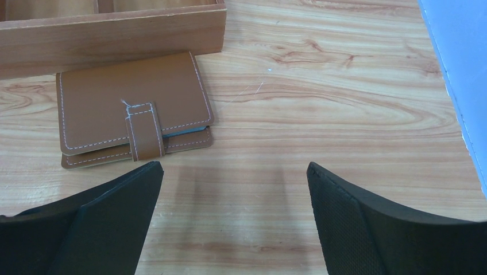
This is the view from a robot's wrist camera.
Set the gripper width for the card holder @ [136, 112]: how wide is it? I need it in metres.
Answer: About 0.103 metres across.
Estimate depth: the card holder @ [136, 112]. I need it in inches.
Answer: Around 6.9 inches.
